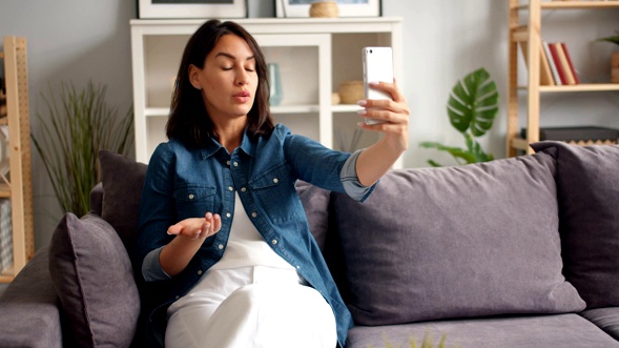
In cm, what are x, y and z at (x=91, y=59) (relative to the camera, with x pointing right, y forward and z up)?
(-109, 403, 57)

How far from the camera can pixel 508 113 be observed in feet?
13.9

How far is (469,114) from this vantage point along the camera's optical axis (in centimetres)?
411

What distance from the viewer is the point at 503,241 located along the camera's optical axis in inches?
81.5

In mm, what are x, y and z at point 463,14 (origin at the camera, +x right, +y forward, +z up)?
(812, 4250, 840)

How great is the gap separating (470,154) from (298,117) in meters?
0.88

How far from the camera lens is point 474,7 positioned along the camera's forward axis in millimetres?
4250

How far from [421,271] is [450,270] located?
0.07 m

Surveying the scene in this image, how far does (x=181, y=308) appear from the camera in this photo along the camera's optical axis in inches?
70.9

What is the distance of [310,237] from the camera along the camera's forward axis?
199 cm

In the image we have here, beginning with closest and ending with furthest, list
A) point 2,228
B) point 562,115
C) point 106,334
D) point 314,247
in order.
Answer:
point 106,334 → point 314,247 → point 2,228 → point 562,115

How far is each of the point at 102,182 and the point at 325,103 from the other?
1831mm

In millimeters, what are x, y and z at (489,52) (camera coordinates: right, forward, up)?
(953, 4288, 646)

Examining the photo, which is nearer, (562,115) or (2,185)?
(2,185)

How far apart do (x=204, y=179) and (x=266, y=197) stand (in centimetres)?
16

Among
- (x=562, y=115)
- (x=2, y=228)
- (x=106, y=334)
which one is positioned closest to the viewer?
(x=106, y=334)

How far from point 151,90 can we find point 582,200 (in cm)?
230

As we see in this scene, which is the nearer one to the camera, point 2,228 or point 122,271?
point 122,271

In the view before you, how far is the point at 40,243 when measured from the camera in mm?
4091

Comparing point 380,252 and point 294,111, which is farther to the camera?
point 294,111

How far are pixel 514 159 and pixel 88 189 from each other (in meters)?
2.32

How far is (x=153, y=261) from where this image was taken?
1850 millimetres

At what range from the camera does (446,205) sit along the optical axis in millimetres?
2085
